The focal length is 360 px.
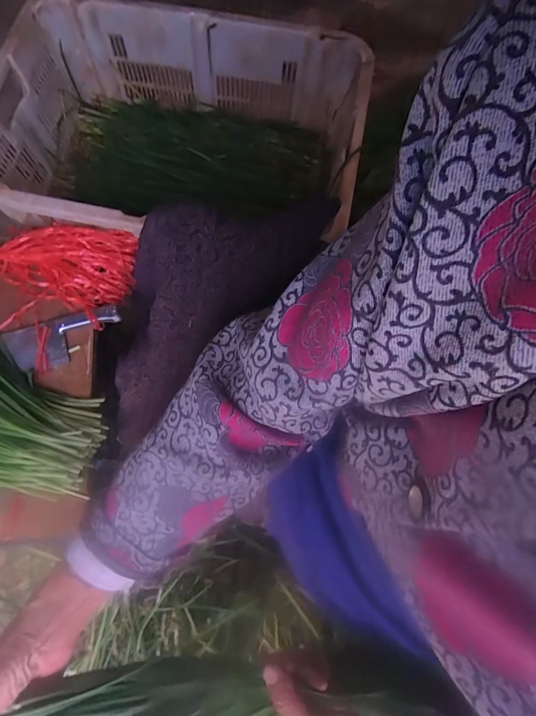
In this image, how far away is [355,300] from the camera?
189 millimetres

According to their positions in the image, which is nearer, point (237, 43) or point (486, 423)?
point (486, 423)

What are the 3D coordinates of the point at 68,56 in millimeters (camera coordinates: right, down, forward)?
(-459, -690, 815)

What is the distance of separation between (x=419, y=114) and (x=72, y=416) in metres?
0.563

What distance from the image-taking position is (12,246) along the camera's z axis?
601 mm

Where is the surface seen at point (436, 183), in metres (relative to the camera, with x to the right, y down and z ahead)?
(0.061, -0.063, 0.139)

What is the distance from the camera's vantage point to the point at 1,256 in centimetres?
61.2

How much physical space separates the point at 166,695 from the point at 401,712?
0.207 m

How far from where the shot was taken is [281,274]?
42.2 centimetres

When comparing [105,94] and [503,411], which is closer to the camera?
[503,411]

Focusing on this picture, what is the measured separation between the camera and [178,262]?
39.6cm

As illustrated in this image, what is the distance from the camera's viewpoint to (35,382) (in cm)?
57.4

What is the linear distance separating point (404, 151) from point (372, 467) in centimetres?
18.3

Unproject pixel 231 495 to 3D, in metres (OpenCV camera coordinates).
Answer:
(-0.032, 0.118, 0.309)

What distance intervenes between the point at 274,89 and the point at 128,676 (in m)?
1.026

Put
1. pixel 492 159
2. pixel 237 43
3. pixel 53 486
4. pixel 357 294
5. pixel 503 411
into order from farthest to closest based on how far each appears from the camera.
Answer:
pixel 237 43, pixel 53 486, pixel 357 294, pixel 503 411, pixel 492 159

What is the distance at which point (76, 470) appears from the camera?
19.68 inches

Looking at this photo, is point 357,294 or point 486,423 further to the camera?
point 357,294

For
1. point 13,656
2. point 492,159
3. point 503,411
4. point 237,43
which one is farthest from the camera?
point 237,43

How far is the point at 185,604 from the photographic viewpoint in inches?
23.96

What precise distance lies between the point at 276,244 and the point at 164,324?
0.518ft

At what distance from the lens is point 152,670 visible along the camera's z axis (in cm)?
30.7

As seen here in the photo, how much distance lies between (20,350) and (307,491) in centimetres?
52.8
